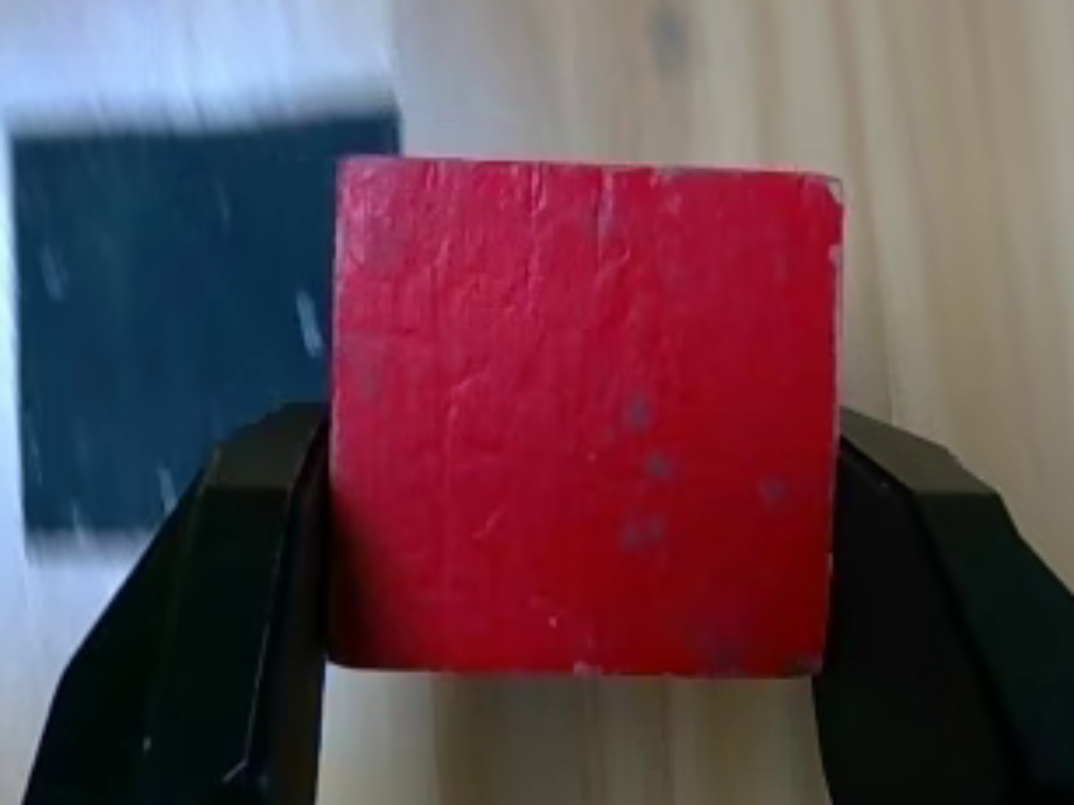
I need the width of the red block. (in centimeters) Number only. 4.2
